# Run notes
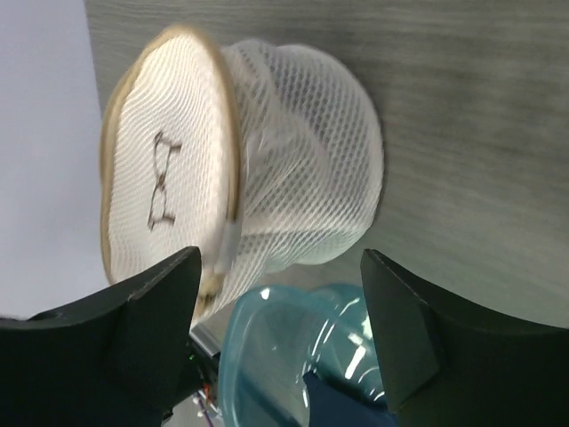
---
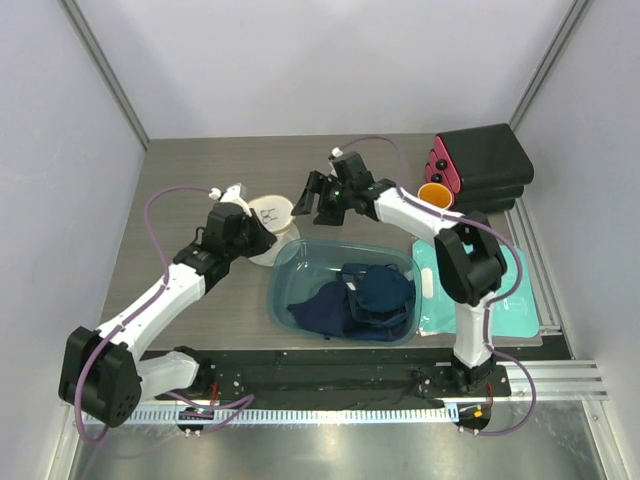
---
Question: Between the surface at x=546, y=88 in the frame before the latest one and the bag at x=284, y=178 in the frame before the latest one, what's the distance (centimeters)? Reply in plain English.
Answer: ~12.7 centimetres

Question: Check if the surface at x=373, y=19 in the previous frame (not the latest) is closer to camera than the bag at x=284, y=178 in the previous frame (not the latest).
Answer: No.

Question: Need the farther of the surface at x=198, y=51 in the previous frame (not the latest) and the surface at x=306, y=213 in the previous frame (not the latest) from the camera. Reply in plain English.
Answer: The surface at x=306, y=213 in the previous frame (not the latest) is deeper.

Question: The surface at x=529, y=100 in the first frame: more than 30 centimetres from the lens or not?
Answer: No.

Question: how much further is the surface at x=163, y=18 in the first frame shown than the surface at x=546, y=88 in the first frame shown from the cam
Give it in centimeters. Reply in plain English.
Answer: It's 20.1 centimetres deeper.

